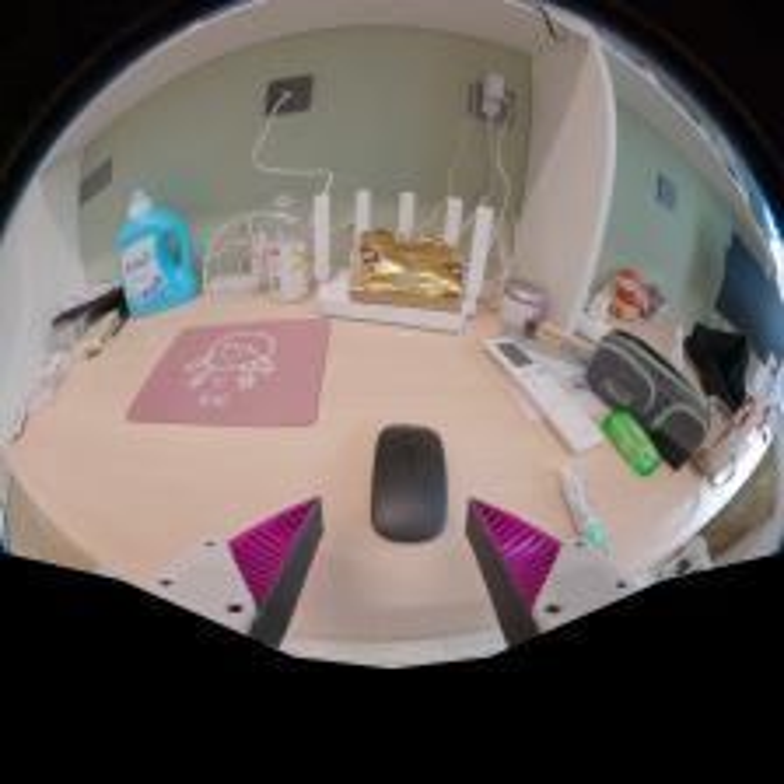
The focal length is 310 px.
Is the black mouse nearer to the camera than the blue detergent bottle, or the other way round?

the black mouse

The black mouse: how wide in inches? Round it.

2 in

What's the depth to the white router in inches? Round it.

18 in

